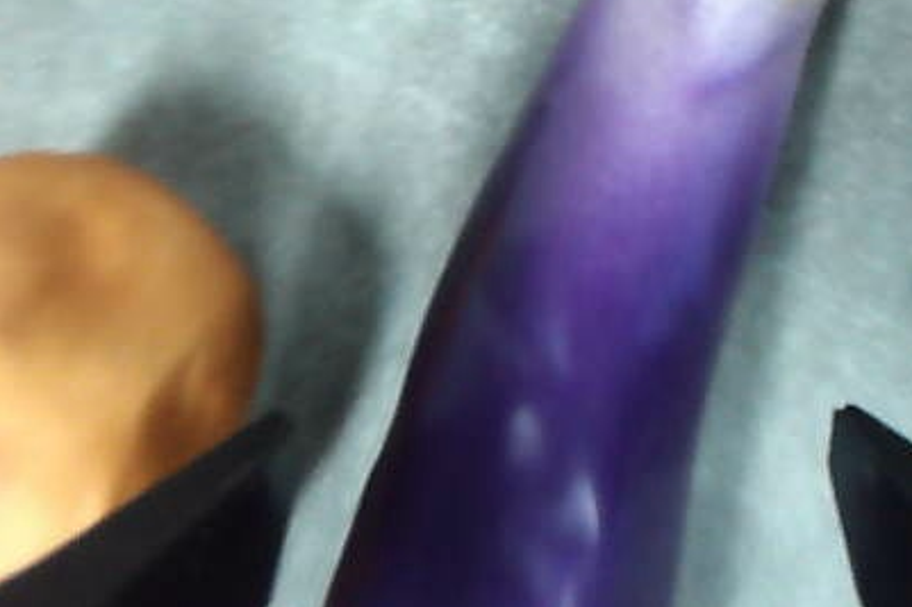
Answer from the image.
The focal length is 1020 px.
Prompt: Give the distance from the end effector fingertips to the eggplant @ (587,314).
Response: 24 mm.

